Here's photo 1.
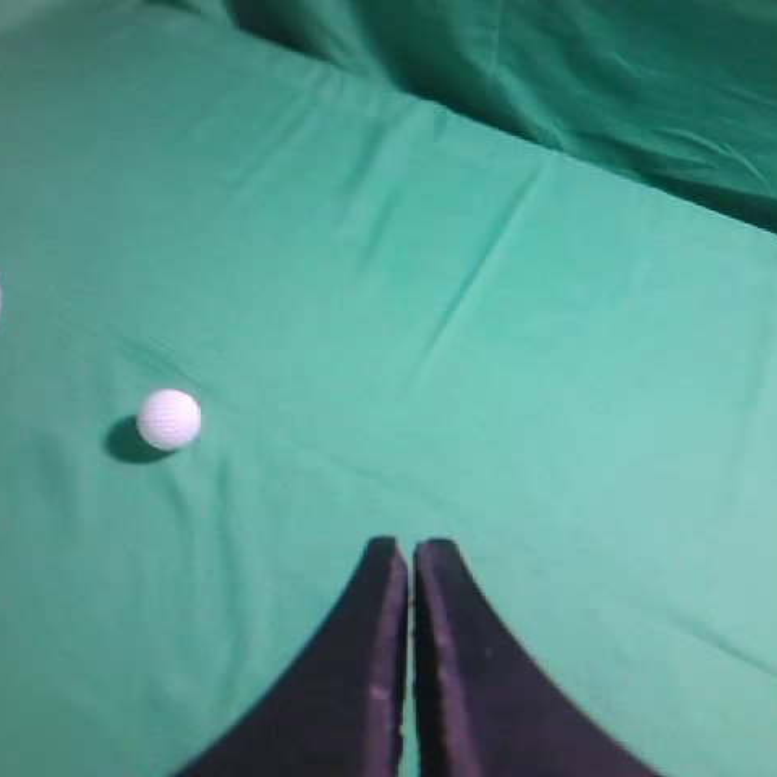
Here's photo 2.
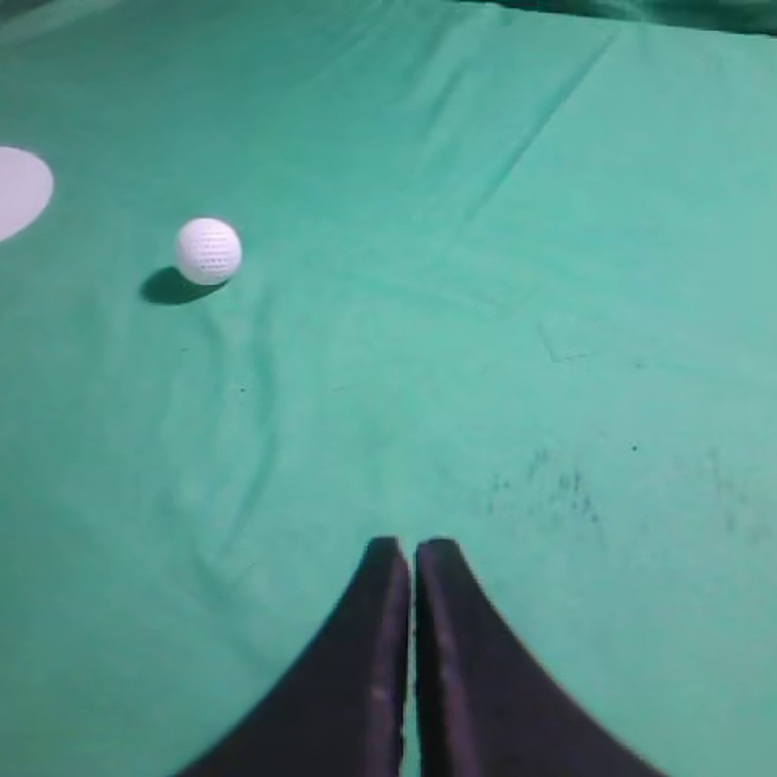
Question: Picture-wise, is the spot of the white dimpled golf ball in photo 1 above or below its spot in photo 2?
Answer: below

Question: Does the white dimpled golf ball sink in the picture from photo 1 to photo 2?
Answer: no

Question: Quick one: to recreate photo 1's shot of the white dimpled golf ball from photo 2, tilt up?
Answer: yes

